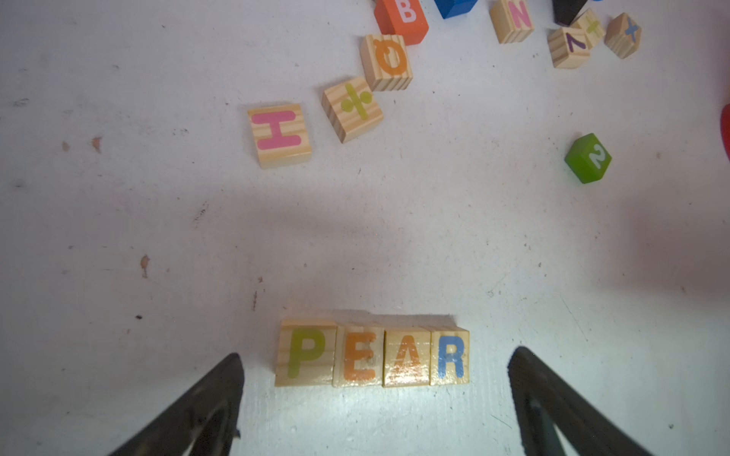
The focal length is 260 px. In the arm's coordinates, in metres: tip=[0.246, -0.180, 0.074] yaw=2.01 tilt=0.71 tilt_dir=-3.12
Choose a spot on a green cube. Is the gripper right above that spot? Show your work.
Green cube: pixel (586, 159)
Going straight down, the gripper lands at: (336, 337)
Error right in the image: about 0.219 m
Error up in the image: about 0.123 m
Image right, in the arm's axes = (cos(yaw), sin(yaw)) = (cos(2.01), sin(2.01)) = (-0.425, 0.905)
Image up, in the arm's axes = (-sin(yaw), cos(yaw)) = (-0.905, -0.425)
Move = error right * image right + error up * image up = 0.219 * (-0.425, 0.905) + 0.123 * (-0.905, -0.425) = (-0.204, 0.146) m
Goal = tip + move = (0.246, -0.180) + (-0.204, 0.146) = (0.042, -0.034) m
Length of the move = sqrt((-0.204)^2 + 0.146^2) = 0.251 m
Lined up (within 0.02 m)? 0.251 >= 0.02, so no
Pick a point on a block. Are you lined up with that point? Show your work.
Block: pixel (351, 106)
Going straight down, the gripper lands at: (336, 337)
Error right in the image: about 0.008 m
Error up in the image: about 0.129 m
Image right, in the arm's axes = (cos(yaw), sin(yaw)) = (cos(2.01), sin(2.01)) = (-0.425, 0.905)
Image up, in the arm's axes = (-sin(yaw), cos(yaw)) = (-0.905, -0.425)
Move = error right * image right + error up * image up = 0.008 * (-0.425, 0.905) + 0.129 * (-0.905, -0.425) = (-0.120, -0.048) m
Goal = tip + move = (0.246, -0.180) + (-0.120, -0.048) = (0.126, -0.228) m
Length of the move = sqrt((-0.120)^2 + (-0.048)^2) = 0.129 m
Lined up (within 0.02 m)? 0.129 >= 0.02, so no
